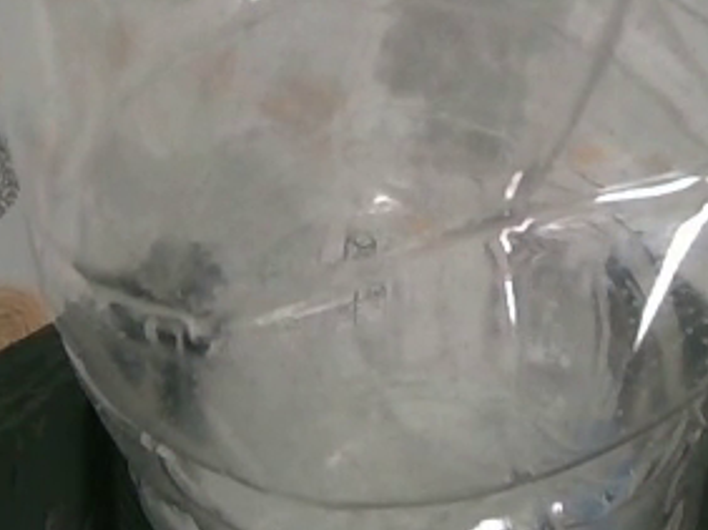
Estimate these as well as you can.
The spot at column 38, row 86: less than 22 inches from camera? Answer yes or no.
yes
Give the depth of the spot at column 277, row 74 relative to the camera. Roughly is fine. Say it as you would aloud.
thirteen inches
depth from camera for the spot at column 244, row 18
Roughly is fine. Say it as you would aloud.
thirteen inches
